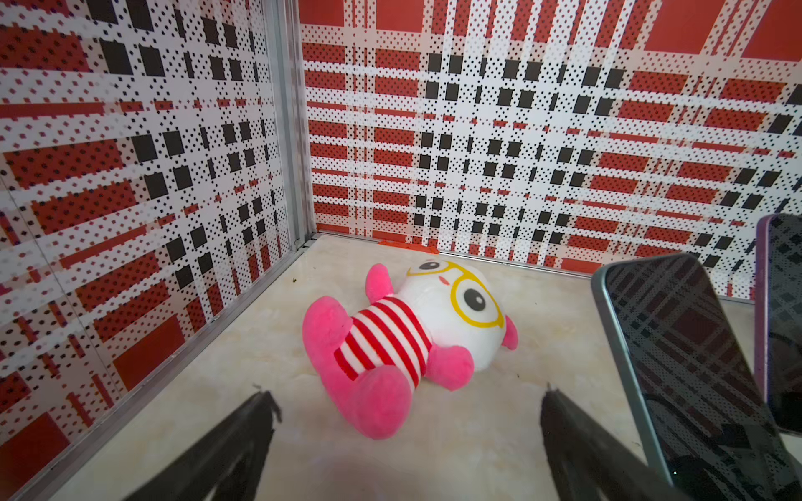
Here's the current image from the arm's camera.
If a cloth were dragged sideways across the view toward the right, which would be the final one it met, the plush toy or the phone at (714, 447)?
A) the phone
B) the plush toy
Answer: A
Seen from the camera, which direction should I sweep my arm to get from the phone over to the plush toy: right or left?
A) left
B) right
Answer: A
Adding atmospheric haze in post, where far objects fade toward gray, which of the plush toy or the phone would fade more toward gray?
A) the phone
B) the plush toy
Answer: B
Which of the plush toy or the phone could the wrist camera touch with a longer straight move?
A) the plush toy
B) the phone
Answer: A
